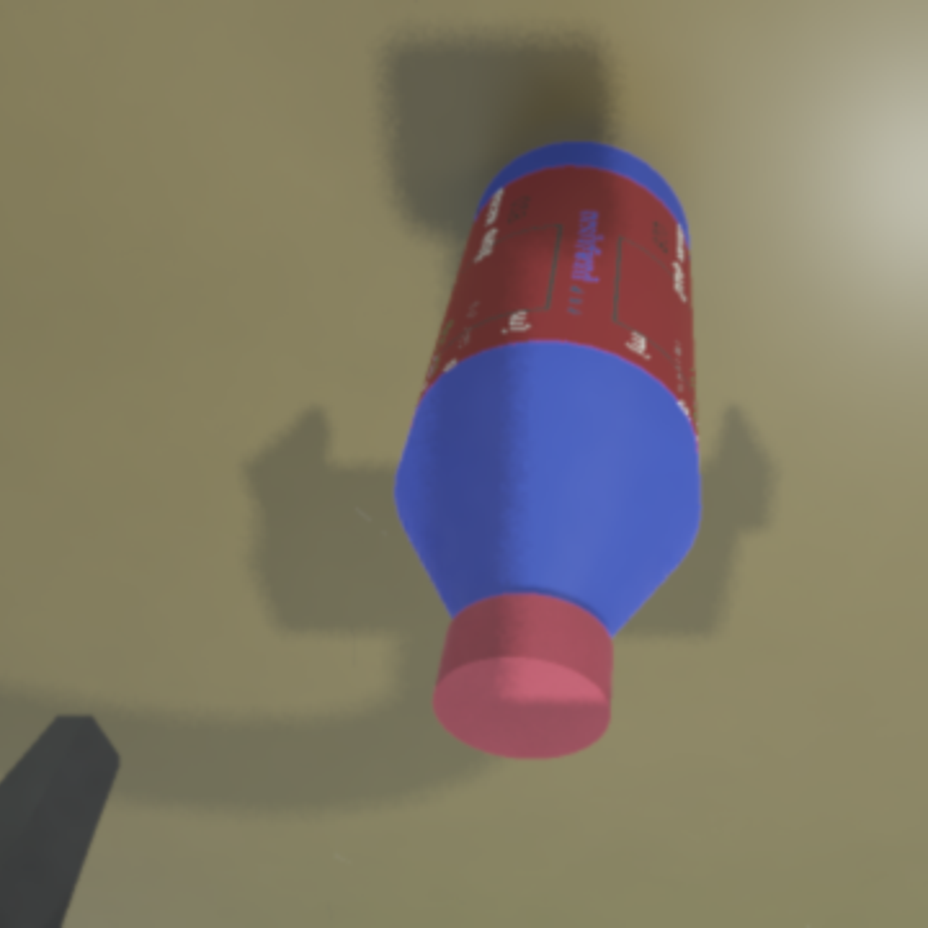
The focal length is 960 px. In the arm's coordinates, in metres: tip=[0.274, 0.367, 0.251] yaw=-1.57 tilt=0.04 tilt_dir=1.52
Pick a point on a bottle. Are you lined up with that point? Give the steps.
Bottle: at (555, 444)
Spot straight below the gripper: (608, 128)
Offset right in the picture ~ -0.004 m
Offset up in the picture ~ -0.009 m
Picture right, in the arm's axes = (cos(yaw), sin(yaw)) = (cos(-1.57), sin(-1.57)) = (0.001, -1.000)
Picture up, in the arm's axes = (-sin(yaw), cos(yaw)) = (1.000, 0.001)
Move = offset right * picture right + offset up * picture up = -0.004 * (0.001, -1.000) + (-0.009) * (1.000, 0.001) = (-0.009, 0.004) m
Goal = tip + move = (0.274, 0.367) + (-0.009, 0.004) = (0.265, 0.371) m
Distance to move = sqrt((-0.009)**2 + 0.004**2) = 0.010 m
Lined up (within 0.02 m)? 0.010 < 0.02, so yes
